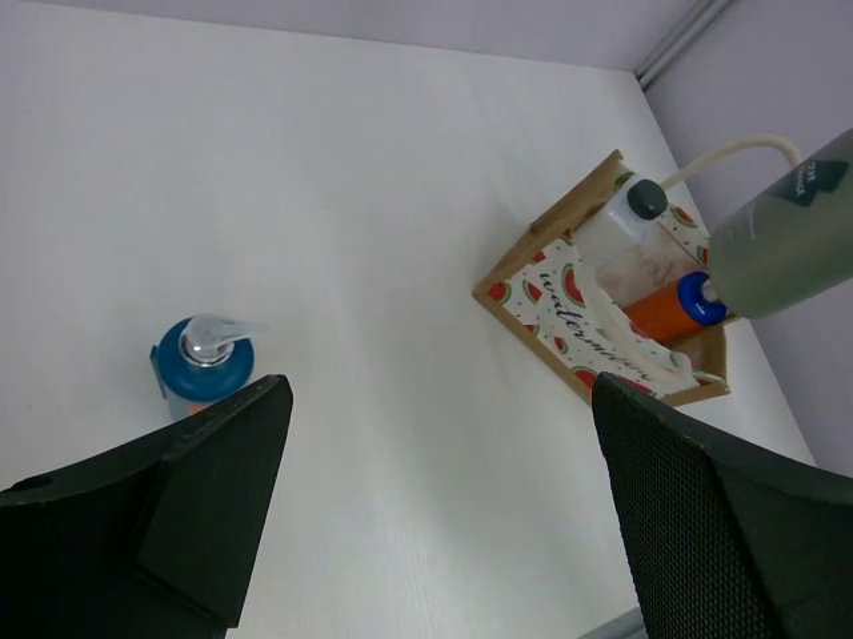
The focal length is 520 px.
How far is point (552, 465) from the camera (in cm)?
52.7
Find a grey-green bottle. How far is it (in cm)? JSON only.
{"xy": [783, 246], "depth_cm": 34.8}
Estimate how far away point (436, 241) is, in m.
0.575
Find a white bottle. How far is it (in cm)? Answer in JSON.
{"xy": [617, 229], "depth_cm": 46.2}
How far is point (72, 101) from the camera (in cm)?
47.6
